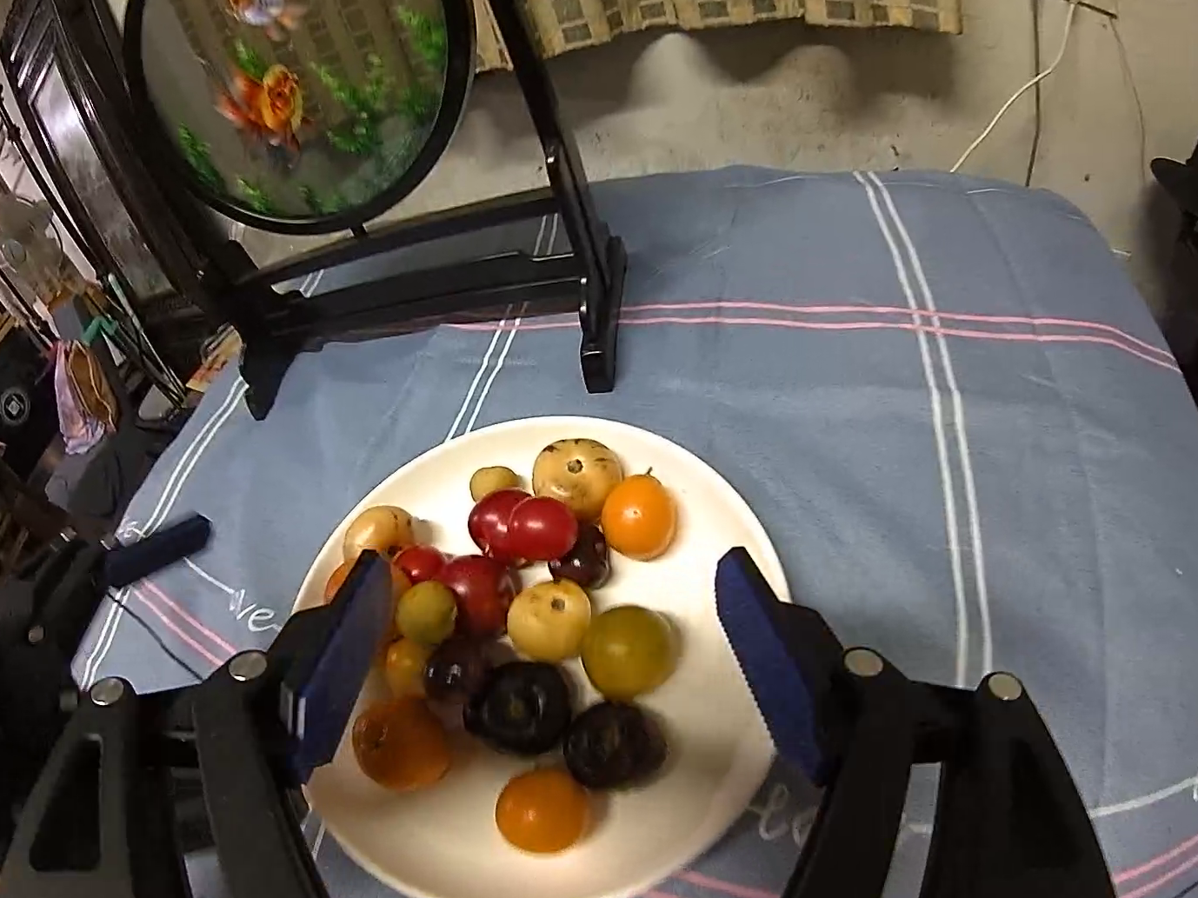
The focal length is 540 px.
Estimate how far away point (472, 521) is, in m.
0.264
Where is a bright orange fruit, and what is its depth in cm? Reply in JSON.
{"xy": [638, 516], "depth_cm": 24.2}
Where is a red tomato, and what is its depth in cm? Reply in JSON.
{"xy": [542, 528], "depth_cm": 24.3}
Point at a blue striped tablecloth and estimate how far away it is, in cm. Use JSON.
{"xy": [869, 406], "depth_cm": 26.0}
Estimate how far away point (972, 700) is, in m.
0.064
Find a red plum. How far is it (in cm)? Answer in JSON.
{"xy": [497, 524], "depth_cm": 25.7}
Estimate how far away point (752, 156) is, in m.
0.862
